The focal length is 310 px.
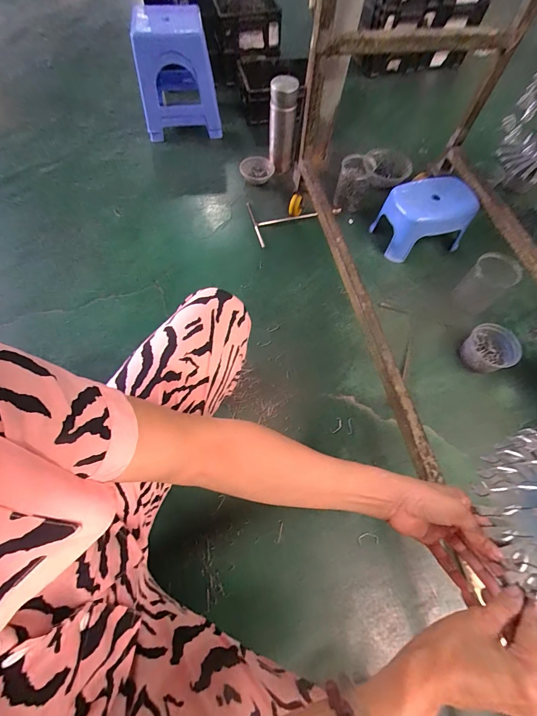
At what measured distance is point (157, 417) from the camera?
278 mm

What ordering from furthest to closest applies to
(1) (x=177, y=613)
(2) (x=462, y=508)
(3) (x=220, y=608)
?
(3) (x=220, y=608)
(1) (x=177, y=613)
(2) (x=462, y=508)

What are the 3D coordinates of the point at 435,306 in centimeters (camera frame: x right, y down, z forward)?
(46.2, -14.4, 84.8)

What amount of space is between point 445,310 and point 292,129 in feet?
2.544

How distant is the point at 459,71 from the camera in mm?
1482

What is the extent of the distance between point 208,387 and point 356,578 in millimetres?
473

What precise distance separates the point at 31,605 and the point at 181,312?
33.0 centimetres

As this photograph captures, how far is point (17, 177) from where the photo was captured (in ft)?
3.152

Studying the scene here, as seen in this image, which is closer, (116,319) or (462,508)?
(462,508)

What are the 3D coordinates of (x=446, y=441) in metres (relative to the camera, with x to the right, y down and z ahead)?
(0.402, 0.188, 0.698)

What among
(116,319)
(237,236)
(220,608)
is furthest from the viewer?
(237,236)

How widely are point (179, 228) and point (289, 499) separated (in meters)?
0.876

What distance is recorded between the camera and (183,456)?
278mm

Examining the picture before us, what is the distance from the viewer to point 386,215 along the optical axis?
90.5 centimetres

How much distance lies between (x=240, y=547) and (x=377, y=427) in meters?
0.385

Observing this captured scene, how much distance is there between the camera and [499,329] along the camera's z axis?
0.765m

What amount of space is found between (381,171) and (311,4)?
1.560 ft

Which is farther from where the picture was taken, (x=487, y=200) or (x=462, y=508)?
(x=487, y=200)

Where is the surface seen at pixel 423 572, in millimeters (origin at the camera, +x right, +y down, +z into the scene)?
(291, 401, 583)

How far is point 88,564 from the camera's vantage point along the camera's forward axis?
0.887 ft

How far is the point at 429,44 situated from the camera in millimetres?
700

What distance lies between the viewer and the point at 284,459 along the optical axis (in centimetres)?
33.5

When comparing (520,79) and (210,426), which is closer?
(210,426)
